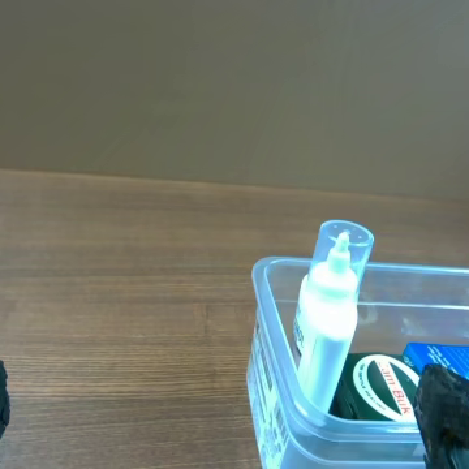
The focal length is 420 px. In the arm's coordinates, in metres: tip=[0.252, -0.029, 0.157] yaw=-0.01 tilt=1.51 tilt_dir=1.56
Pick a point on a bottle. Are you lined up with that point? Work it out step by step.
Bottle: at (327, 298)
Where the gripper would land if lowered straight down: below the image
Gap right in the image ~ 0.071 m
Gap up in the image ~ 0.121 m
Image right, in the arm's axes = (cos(yaw), sin(yaw)) = (cos(-0.01), sin(-0.01)) = (1.000, -0.010)
Image up, in the arm's axes = (-sin(yaw), cos(yaw)) = (0.010, 1.000)
Move = gap right * image right + gap up * image up = 0.071 * (1.000, -0.010) + 0.121 * (0.010, 1.000) = (0.072, 0.120) m
Goal = tip + move = (0.252, -0.029) + (0.072, 0.120) = (0.324, 0.091) m
Length of the move = sqrt(0.072**2 + 0.120**2) = 0.140 m
Lined up (within 0.02 m)? 0.140 >= 0.02, so no
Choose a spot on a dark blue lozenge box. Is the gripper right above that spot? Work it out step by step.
Dark blue lozenge box: at (461, 358)
Where the gripper would land if lowered straight down: below the image
Gap right in the image ~ 0.206 m
Gap up in the image ~ 0.165 m
Image right, in the arm's axes = (cos(yaw), sin(yaw)) = (cos(-0.01), sin(-0.01)) = (1.000, -0.010)
Image up, in the arm's axes = (-sin(yaw), cos(yaw)) = (0.010, 1.000)
Move = gap right * image right + gap up * image up = 0.206 * (1.000, -0.010) + 0.165 * (0.010, 1.000) = (0.208, 0.163) m
Goal = tip + move = (0.252, -0.029) + (0.208, 0.163) = (0.460, 0.134) m
Length of the move = sqrt(0.208**2 + 0.163**2) = 0.264 m
Lined up (within 0.02 m)? 0.264 >= 0.02, so no
